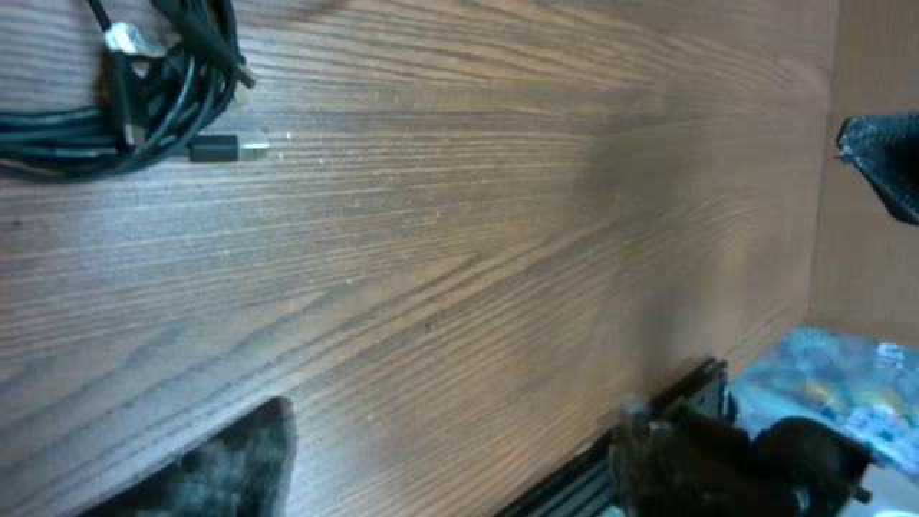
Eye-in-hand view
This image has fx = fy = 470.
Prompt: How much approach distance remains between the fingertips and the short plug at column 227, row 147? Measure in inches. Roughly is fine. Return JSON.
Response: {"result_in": 5}

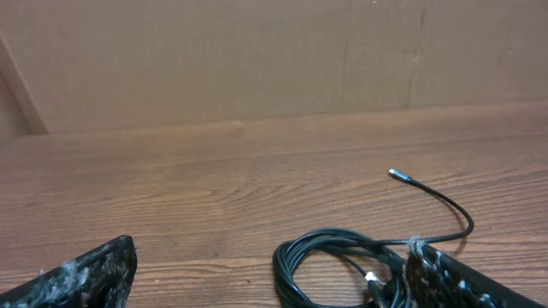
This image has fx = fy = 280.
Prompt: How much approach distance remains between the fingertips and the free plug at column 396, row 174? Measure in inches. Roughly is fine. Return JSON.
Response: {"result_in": 11}

